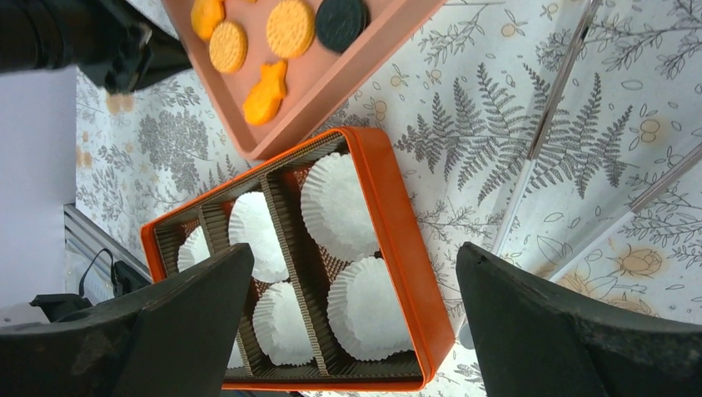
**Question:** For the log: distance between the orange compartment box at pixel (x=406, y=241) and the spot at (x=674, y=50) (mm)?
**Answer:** Close to 197 mm.

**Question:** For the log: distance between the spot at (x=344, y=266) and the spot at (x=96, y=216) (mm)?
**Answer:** Close to 519 mm.

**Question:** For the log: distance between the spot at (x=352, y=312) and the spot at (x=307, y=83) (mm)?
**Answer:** Close to 208 mm.

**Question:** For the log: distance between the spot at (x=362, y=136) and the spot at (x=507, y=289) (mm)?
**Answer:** Close to 190 mm.

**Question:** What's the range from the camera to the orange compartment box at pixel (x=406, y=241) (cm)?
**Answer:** I'd estimate 27.6 cm.

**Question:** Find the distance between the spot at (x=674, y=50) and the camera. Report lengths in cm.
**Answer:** I'd say 20.1 cm.

